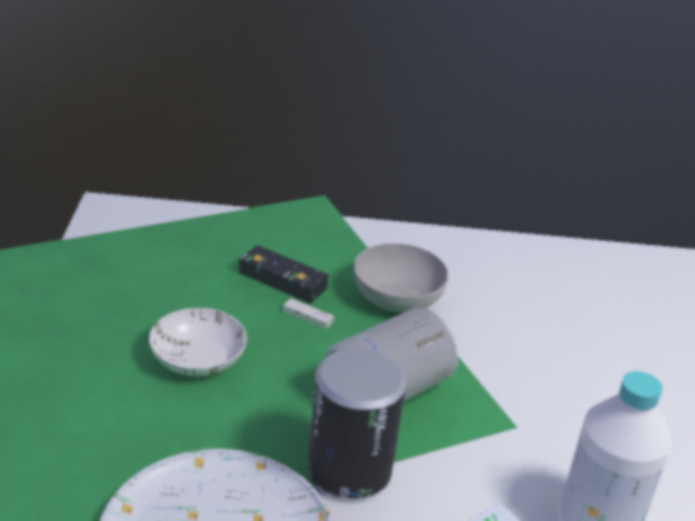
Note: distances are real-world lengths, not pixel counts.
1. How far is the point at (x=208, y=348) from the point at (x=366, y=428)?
About 24.7 centimeters.
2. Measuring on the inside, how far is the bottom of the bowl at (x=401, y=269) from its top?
About 3.6 centimeters.
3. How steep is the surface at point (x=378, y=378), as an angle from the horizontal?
About 0°.
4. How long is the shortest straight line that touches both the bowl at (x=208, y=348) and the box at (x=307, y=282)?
About 9.4 centimeters.
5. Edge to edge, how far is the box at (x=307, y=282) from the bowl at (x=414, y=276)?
About 2.9 centimeters.
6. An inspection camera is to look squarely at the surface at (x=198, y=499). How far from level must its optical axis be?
About 90°.
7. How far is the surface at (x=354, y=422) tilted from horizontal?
About 90°.
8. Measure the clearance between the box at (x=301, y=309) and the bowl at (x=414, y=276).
About 4.0 centimeters.
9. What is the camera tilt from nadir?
About 56°.
